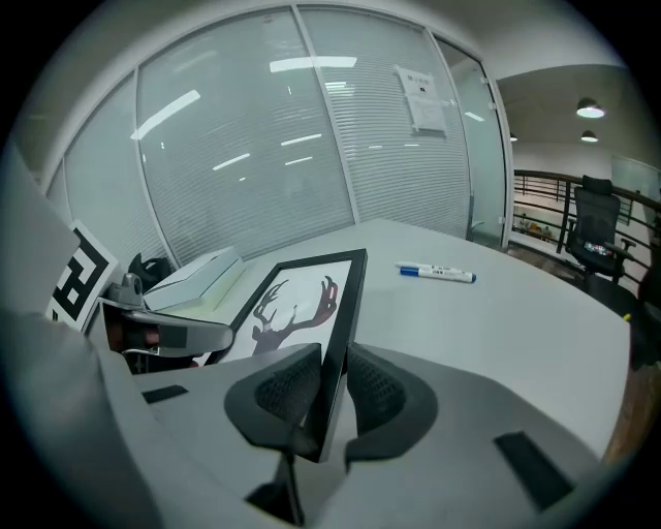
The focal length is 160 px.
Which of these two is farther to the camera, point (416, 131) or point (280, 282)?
point (416, 131)

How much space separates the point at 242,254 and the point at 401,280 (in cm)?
82.6

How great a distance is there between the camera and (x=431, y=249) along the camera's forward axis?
376 millimetres

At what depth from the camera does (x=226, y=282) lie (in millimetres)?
510

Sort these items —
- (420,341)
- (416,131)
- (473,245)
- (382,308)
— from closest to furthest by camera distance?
(420,341) → (382,308) → (473,245) → (416,131)

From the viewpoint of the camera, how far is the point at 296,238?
2.784 ft

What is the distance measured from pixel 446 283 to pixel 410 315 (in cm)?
10.7

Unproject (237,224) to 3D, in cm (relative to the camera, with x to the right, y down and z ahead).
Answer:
(-50.3, -21.8, 74.8)

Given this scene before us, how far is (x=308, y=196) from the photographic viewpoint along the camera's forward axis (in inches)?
30.88

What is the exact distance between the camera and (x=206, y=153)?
56.8 centimetres

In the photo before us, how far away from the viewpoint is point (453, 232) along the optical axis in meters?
1.111

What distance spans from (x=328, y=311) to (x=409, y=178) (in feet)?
3.509

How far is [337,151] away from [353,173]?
0.484ft

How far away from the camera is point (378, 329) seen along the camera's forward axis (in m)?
0.212

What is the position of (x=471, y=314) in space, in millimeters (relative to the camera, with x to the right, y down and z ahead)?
(203, 71, 176)

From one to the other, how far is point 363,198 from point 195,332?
0.917 m

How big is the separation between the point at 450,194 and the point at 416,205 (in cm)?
37.6

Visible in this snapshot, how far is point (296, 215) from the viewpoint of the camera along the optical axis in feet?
2.648

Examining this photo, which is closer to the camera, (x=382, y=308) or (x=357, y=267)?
(x=357, y=267)

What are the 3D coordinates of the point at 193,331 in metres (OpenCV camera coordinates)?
(-0.120, 0.057, 0.104)

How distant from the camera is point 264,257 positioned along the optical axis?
75.5 cm

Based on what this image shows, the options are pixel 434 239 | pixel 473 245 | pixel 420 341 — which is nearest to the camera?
pixel 420 341

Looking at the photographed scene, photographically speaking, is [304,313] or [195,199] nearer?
[304,313]
